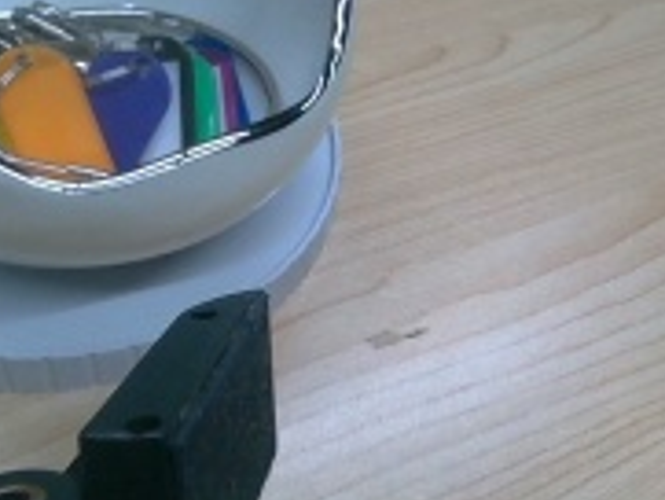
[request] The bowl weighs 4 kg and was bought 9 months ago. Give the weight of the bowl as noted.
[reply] The bowl weighs 4 kg.
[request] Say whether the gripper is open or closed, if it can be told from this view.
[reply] Can't tell from this view
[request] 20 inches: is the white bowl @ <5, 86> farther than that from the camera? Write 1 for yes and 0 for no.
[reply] 0
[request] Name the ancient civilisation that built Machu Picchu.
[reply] The Inca
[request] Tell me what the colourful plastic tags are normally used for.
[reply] They are normally attached to keys to label them.
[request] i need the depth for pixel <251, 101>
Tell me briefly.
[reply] Somewhere near 9.4 inches.
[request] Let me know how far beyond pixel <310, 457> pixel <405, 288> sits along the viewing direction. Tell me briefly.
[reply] By about 1.6 inches.
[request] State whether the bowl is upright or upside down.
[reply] Upright
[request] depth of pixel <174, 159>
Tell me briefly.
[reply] 6.6 inches, roughly.
